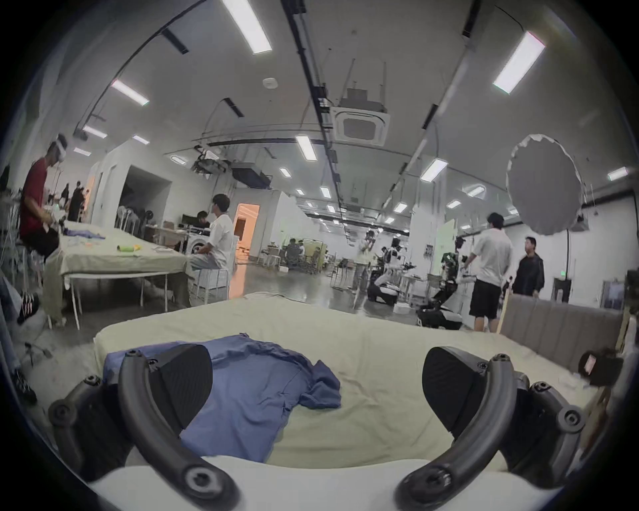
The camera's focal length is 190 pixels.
The distance from the camera to the spot at pixel <411, 122> comes out to 4.38 metres.
The distance separating the spot at pixel <312, 322> and the spot at pixel <280, 91> is roughly 6.22 metres.
Looking through the camera, the spot at pixel <280, 91> is about 4.12 metres away.
Comparing how far the spot at pixel <312, 322> and the spot at pixel <457, 156> are from the camera, the nearer is the spot at pixel <312, 322>.
Between the spot at pixel <357, 100> and the spot at pixel <169, 184>, the nearer to the camera turns out to be the spot at pixel <357, 100>.
